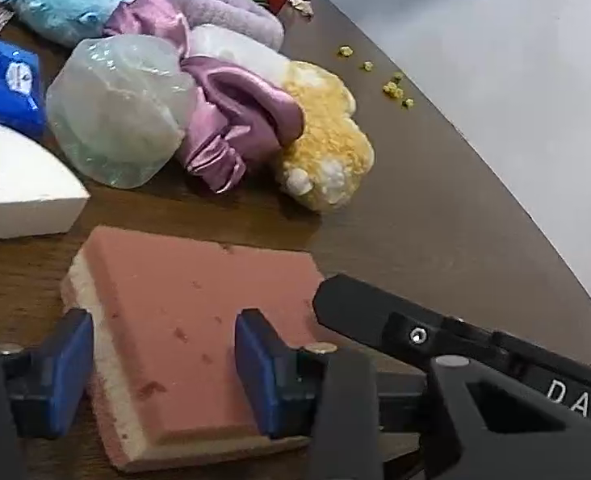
**Question:** Find the real distance, not the image one, between point 49,176 and point 316,120. [centimetres] Format: JSON
**Answer:** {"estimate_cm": 17.0}

**Question:** Looking at this photo, is point 316,120 or point 386,185 farther from where the picture was taken? Format: JSON
**Answer:** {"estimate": "point 386,185"}

**Question:** Between point 386,185 and point 499,284, what's the distance (centimetres)? Format: JSON
**Answer:** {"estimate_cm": 13.2}

**Question:** Depth to point 499,284, please. [centimetres] Format: JSON
**Answer:** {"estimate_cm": 49.3}

**Question:** Need to know the nearer one: point 80,301 or point 324,240. Format: JSON
**Answer:** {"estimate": "point 80,301"}

**Question:** camera to point 54,227 distance pls
[centimetres] Format: JSON
**Answer:** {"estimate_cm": 20.2}

**Question:** So how far away from us is point 49,176 in this picture (centimetres)? Format: JSON
**Answer:** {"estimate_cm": 19.4}

